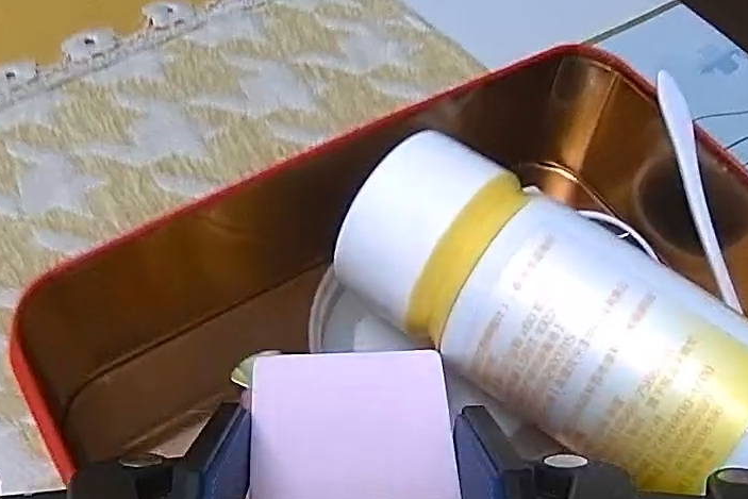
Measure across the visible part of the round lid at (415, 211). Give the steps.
True size ≈ 4.1 cm
Opposite edges: (359, 292), (462, 145)
Apparent size = √((462 − 359)² + (292 − 145)²) = 179 px
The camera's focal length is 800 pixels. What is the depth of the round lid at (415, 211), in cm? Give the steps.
Depth = focal length × true size / apparent size = 800 × 4.1 / 179 = 18.3 cm
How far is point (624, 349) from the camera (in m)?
0.149
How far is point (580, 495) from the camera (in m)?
0.091
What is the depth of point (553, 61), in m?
0.223
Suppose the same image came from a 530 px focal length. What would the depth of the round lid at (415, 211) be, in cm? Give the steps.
Depth = focal length × true size / apparent size = 530 × 4.1 / 179 = 12.1 cm
